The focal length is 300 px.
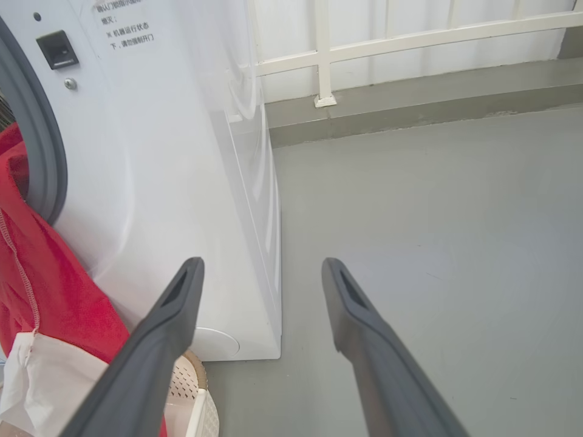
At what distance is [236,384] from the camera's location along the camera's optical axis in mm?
431

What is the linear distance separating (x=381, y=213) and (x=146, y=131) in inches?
23.09

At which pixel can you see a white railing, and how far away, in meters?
[411, 42], 0.891 meters

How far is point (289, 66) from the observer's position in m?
0.891

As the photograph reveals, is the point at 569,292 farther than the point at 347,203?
No

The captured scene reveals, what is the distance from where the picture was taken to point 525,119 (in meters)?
0.954

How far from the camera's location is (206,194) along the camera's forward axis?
236mm

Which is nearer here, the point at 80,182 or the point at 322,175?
the point at 80,182

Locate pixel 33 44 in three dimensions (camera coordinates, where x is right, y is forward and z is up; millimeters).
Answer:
(-172, 173, 118)

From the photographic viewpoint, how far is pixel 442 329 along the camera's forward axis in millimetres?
473

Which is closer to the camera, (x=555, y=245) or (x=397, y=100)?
(x=555, y=245)

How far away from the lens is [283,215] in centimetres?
73.5

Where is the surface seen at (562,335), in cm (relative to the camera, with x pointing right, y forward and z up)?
(37.9, 44.6, -16.4)

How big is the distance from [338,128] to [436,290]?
24.05 inches

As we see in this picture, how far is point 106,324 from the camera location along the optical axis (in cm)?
31.0

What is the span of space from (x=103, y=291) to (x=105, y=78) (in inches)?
9.37

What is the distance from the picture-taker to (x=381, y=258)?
0.596 m

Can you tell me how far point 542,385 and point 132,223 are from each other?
0.525 meters
